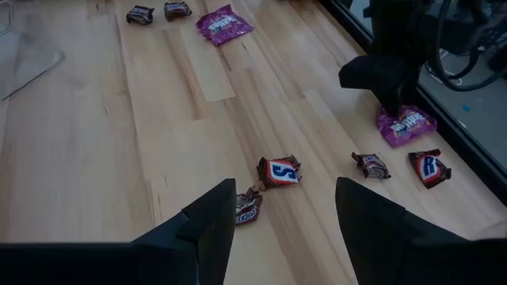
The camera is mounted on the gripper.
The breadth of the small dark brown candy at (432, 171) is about 2.9 cm.
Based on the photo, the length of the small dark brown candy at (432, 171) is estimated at 4.2 cm.
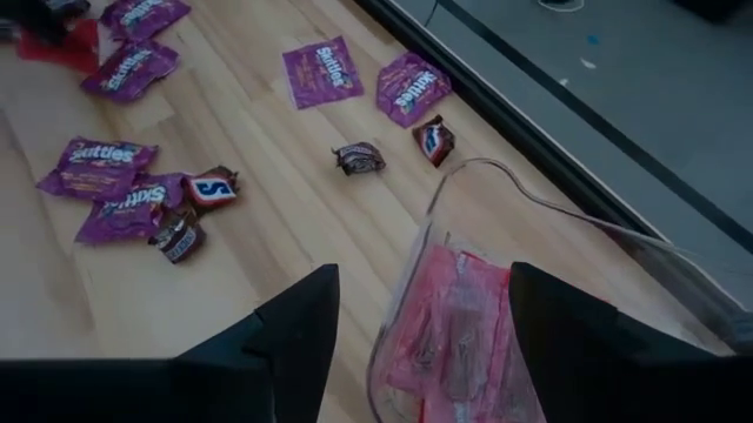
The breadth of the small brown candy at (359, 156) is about 2.5 cm.
